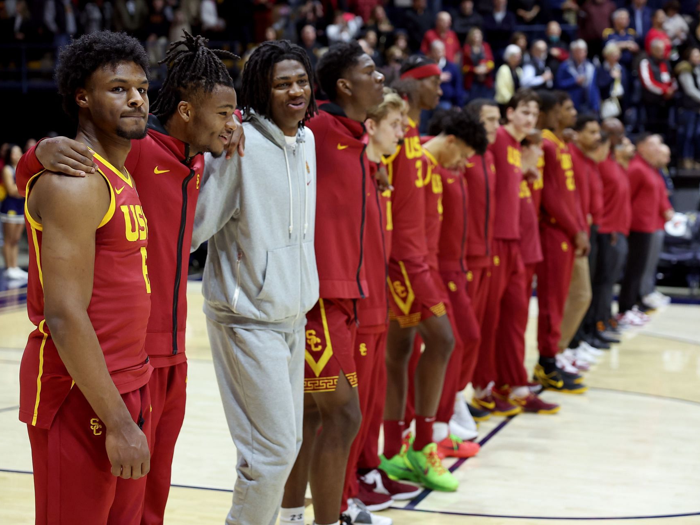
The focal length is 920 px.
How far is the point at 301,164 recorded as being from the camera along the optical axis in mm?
3393

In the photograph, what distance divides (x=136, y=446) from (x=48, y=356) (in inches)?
12.8

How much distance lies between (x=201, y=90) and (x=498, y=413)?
406 cm

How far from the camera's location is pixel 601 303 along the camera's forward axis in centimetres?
897

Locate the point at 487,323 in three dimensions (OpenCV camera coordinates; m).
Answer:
(0.91, 0.40, 6.10)

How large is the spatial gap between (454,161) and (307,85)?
2.14 m

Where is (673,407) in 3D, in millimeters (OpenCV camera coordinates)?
(2329, 1045, 6656)

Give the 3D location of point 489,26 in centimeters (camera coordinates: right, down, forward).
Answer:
(234, -396, 1551)

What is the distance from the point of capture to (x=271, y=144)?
331 centimetres

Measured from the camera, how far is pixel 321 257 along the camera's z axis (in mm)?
3634

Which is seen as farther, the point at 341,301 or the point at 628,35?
the point at 628,35

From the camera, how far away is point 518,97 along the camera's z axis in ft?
20.6

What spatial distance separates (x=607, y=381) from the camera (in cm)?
752

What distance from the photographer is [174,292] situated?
279cm

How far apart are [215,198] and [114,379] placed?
93 cm

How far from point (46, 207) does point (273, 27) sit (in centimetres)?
1395

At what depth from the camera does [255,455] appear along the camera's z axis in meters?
3.14

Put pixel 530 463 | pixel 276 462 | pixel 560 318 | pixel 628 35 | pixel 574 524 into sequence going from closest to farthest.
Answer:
1. pixel 276 462
2. pixel 574 524
3. pixel 530 463
4. pixel 560 318
5. pixel 628 35

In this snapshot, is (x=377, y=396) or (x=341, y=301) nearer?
(x=341, y=301)

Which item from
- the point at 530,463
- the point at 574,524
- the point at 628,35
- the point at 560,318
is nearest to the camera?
the point at 574,524

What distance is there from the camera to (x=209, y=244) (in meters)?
3.33

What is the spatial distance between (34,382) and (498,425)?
422 cm

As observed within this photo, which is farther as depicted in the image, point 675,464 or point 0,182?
point 0,182
